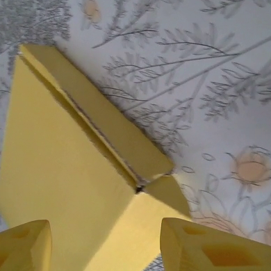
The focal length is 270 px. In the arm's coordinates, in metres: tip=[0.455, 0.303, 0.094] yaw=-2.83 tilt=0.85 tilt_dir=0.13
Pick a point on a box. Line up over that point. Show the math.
Box: at (58, 185)
Going straight down, the gripper lands at: (212, 167)
Offset right in the picture ≈ -0.090 m
Offset up in the picture ≈ -0.031 m
Picture right, in the arm's axes = (cos(yaw), sin(yaw)) = (cos(-2.83), sin(-2.83)) = (-0.952, -0.307)
Picture up, in the arm's axes = (-sin(yaw), cos(yaw)) = (0.307, -0.952)
Move = offset right × picture right + offset up × picture up = -0.090 × (-0.952, -0.307) + (-0.031) × (0.307, -0.952) = (0.076, 0.057) m
Goal = tip + move = (0.455, 0.303) + (0.076, 0.057) = (0.531, 0.360) m
Distance to move = √(0.076² + 0.057²) = 0.095 m
Already lined up (within 0.02 m)? 0.095 ≥ 0.02, so no
